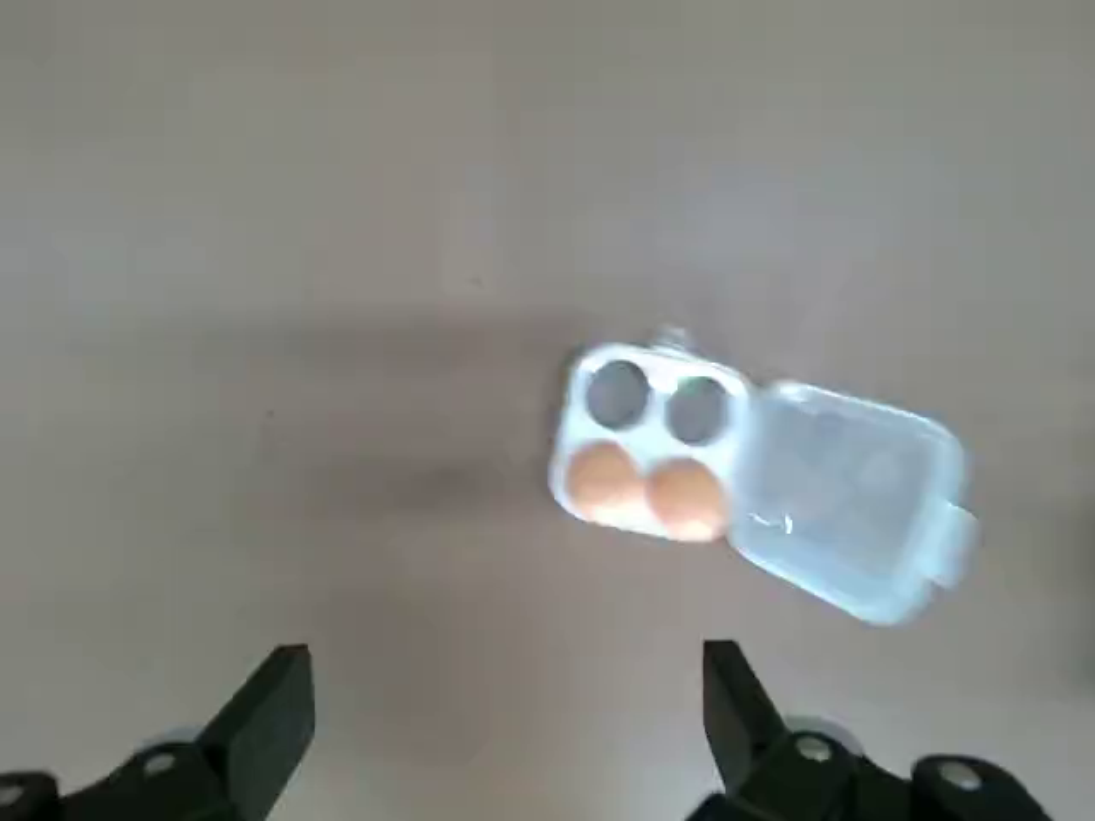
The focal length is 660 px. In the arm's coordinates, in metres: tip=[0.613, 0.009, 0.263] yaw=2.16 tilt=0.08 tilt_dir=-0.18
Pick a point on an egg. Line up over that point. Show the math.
Egg: at (686, 496)
Going straight down, the gripper lands at: (558, 440)
Gap right in the picture ~ 0.070 m
Gap up in the picture ~ -0.028 m
Picture right, in the arm's axes = (cos(yaw), sin(yaw)) = (cos(2.16), sin(2.16)) = (-0.556, 0.831)
Picture up, in the arm's axes = (-sin(yaw), cos(yaw)) = (-0.831, -0.556)
Move = gap right * picture right + gap up * picture up = 0.070 * (-0.556, 0.831) + (-0.028) * (-0.831, -0.556) = (-0.016, 0.074) m
Target = tip + move = (0.613, 0.009) + (-0.016, 0.074) = (0.597, 0.083) m
Distance to move = sqrt((-0.016)**2 + 0.074**2) = 0.076 m
Already lined up (within 0.02 m)? 0.076 >= 0.02, so no
